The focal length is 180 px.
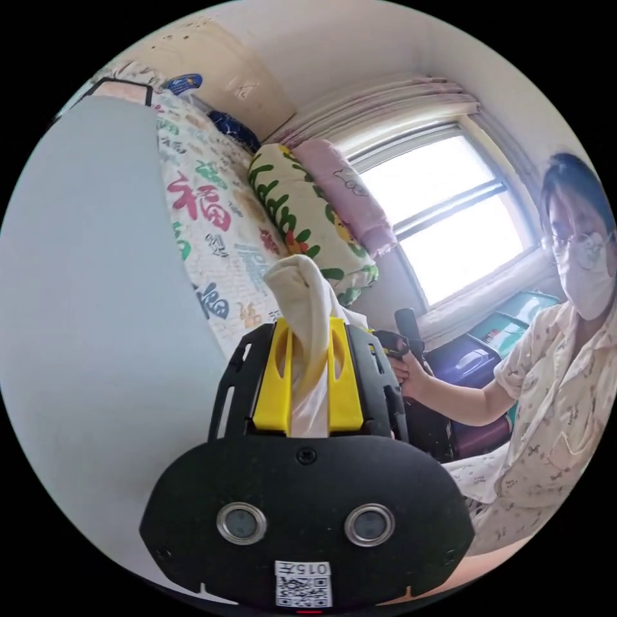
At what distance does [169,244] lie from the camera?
0.36 meters

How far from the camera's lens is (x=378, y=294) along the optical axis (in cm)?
170.0

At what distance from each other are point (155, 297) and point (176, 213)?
292 mm

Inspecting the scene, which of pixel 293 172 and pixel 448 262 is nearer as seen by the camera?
pixel 293 172

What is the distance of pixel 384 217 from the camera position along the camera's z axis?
0.95 metres

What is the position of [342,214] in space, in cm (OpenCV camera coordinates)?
(20.6, -57.7, 101.9)

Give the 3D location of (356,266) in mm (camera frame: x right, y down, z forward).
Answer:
(261, -231, 963)

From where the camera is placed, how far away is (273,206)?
1.00m

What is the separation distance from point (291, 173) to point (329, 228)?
435 millimetres

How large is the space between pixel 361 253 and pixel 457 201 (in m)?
1.64

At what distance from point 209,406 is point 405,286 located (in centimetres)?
182.8

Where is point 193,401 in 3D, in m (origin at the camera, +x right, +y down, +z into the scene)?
(-0.209, 0.164, 0.262)

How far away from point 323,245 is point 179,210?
723mm

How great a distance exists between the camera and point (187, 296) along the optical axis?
0.36 m

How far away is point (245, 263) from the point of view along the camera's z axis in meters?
0.63

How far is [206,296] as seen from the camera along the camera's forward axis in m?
0.41

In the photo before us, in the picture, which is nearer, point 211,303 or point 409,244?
point 211,303

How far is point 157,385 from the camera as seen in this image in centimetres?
21.9

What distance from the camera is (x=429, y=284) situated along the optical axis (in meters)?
1.67

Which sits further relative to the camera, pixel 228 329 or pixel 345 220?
pixel 345 220

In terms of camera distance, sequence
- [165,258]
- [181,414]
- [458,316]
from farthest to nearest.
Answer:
[458,316] > [165,258] > [181,414]

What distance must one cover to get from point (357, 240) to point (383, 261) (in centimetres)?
75.7

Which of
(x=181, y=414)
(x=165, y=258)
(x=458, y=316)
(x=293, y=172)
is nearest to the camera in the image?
(x=181, y=414)
